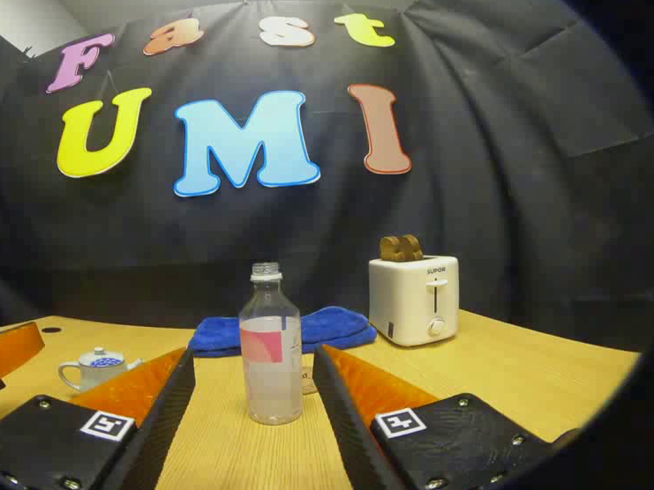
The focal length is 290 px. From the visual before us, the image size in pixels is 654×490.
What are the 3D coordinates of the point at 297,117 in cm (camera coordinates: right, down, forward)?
(-5.5, -35.2, 62.2)

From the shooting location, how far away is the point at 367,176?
2.139 feet

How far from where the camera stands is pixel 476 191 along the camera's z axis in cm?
71.4

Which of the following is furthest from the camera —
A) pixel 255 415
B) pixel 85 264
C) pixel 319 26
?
pixel 319 26

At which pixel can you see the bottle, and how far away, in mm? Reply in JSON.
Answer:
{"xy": [270, 345], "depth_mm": 217}

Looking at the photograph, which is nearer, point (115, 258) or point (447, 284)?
point (447, 284)

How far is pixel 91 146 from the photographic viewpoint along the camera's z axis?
0.500 m

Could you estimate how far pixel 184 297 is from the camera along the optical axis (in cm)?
56.1

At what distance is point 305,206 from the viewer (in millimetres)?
610

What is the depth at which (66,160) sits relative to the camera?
463 mm

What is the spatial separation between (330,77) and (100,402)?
857mm

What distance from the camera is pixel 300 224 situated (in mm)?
607

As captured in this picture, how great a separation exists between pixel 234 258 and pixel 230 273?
39 millimetres

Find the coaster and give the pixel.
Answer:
[308,384]

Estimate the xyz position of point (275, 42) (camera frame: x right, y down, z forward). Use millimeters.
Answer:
(-107, -724, 663)

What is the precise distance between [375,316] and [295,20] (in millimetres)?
1082

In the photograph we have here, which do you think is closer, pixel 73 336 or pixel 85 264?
pixel 73 336

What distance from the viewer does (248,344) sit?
219mm

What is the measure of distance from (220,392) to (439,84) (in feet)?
3.396
